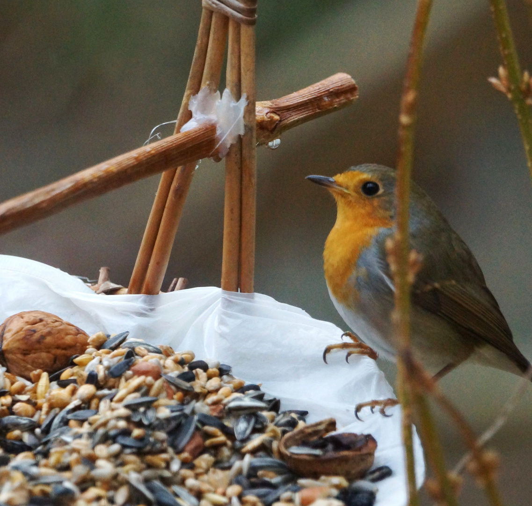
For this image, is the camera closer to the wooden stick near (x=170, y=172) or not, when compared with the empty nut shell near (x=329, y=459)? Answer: no
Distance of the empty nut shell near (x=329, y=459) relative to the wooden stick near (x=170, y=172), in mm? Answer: 148mm
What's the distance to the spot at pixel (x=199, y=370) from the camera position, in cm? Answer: 41cm
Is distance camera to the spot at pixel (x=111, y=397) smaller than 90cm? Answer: yes
